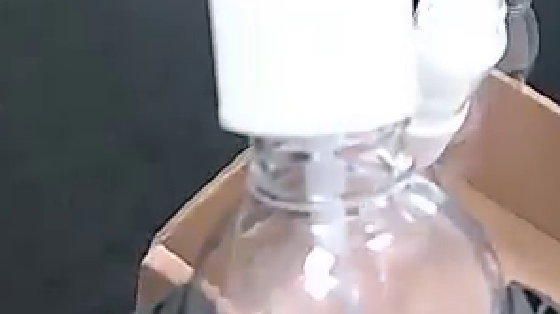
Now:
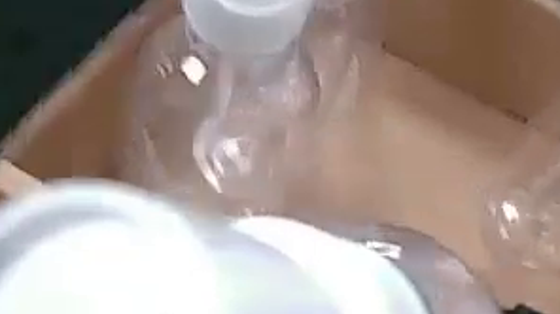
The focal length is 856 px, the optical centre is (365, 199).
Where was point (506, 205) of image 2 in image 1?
out of view
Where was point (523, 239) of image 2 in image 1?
out of view
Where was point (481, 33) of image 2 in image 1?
out of view
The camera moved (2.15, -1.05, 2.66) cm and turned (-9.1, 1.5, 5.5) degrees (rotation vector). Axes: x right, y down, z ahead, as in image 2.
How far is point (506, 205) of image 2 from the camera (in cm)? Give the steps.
In image 1: out of view, so can't triangulate
Depth by eye ~ 28.6 cm
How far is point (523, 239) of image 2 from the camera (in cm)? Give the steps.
In image 1: out of view, so can't triangulate
Depth by eye ~ 28.2 cm
